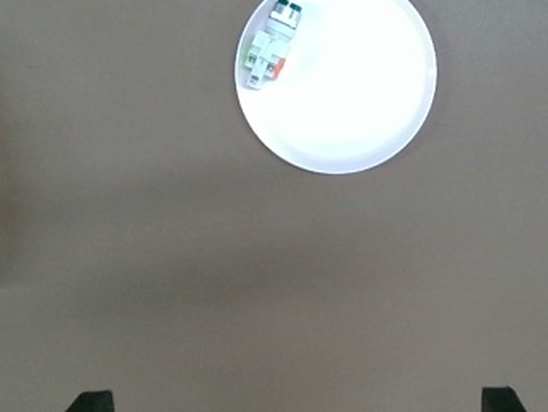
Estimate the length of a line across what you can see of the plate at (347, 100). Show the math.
Actual size: about 18.5 cm
Edges: (235, 71), (436, 71)
Size in the image = 436 - 235 = 201 px
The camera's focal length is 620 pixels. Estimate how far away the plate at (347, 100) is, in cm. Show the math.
Depth = focal length * actual size / size in the image = 620 * 18.5 / 201 = 57.1 cm
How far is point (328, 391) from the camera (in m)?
0.638
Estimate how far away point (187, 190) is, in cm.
60.8
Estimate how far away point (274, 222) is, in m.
0.611
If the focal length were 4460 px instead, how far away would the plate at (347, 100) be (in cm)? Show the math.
Depth = focal length * actual size / size in the image = 4460 * 18.5 / 201 = 410.5 cm
